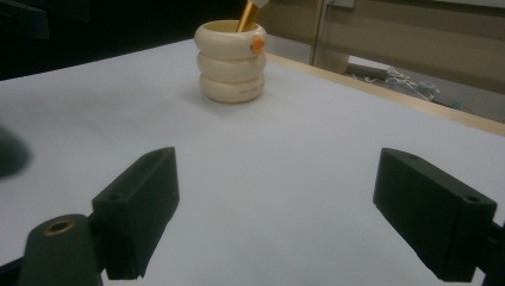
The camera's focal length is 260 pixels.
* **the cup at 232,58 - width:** 97 millimetres.
